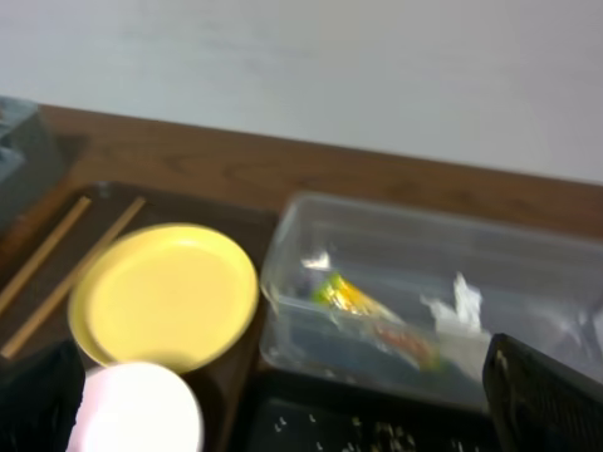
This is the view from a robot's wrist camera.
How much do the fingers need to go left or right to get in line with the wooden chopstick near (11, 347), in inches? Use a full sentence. Measured left/right from the fingertips, the wooden chopstick near (11, 347) sits 10.0 inches left.
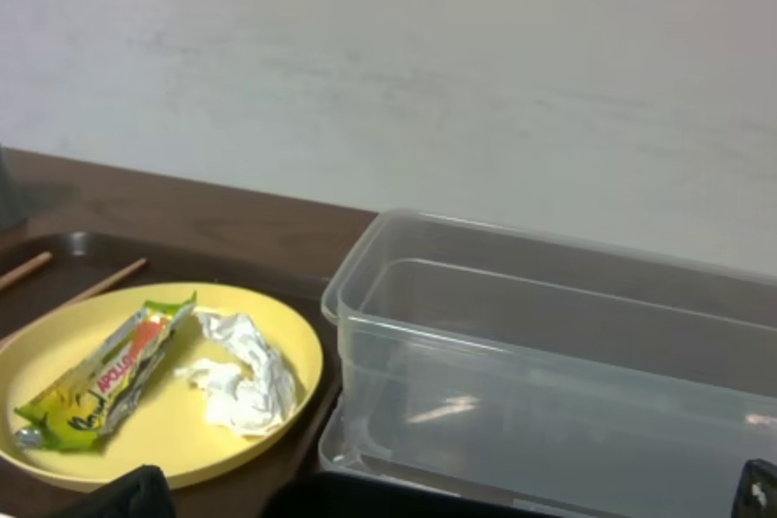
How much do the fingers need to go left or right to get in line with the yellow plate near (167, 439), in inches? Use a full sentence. Measured left/right from the fingertips, the yellow plate near (167, 439) sits 5.9 inches left.
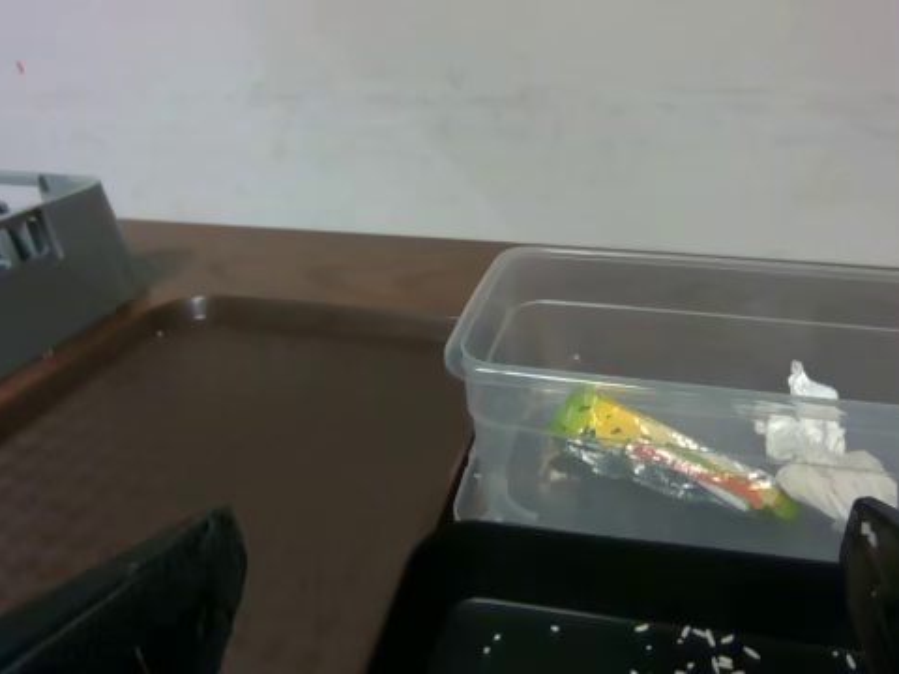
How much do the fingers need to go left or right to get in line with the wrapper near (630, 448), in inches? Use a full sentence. Measured left/right from the fingertips, the wrapper near (630, 448) sits 1.8 inches right.
